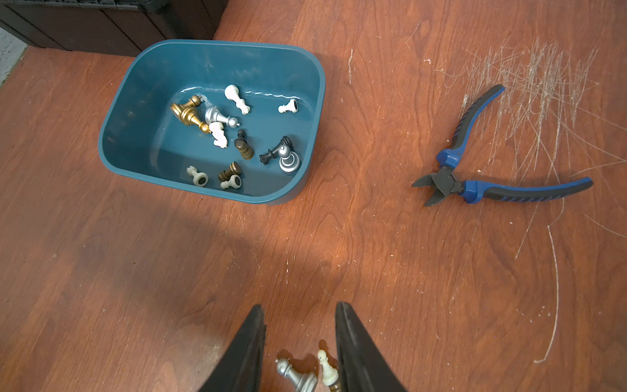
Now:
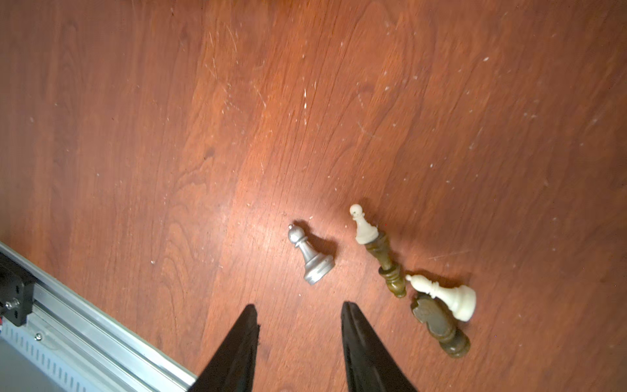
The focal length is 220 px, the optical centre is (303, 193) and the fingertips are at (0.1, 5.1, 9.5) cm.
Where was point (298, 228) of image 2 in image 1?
[283, 359]
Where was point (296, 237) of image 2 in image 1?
[283, 368]
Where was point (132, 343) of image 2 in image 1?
out of view
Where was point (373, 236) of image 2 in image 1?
[335, 378]
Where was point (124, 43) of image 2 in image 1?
[161, 210]
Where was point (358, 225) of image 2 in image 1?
[324, 368]
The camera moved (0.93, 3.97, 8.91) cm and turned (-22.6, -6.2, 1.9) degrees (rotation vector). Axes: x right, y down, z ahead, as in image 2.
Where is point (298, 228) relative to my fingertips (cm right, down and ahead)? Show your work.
Same point in image 1: (283, 359)
Lens distortion: small, but non-square pixels can throw off triangulation
Estimated depth ≈ 16.8 cm
Right of the camera ≈ -0.4 cm
Down from the camera ≈ 2.5 cm
Offset = (right, down, depth) − fingertips = (-0.4, 2.5, 16.8) − (0.1, 5.1, 9.5) = (-0.5, -2.6, 7.3) cm
Between the fingers? no
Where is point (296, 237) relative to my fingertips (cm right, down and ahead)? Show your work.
Same point in image 1: (283, 368)
Lens distortion: small, but non-square pixels can throw off triangulation
Estimated depth ≈ 16.6 cm
Right of the camera ≈ -0.6 cm
Down from the camera ≈ 3.1 cm
Offset = (right, down, depth) − fingertips = (-0.6, 3.1, 16.6) − (0.1, 5.1, 9.5) = (-0.7, -2.0, 7.1) cm
Between the fingers? no
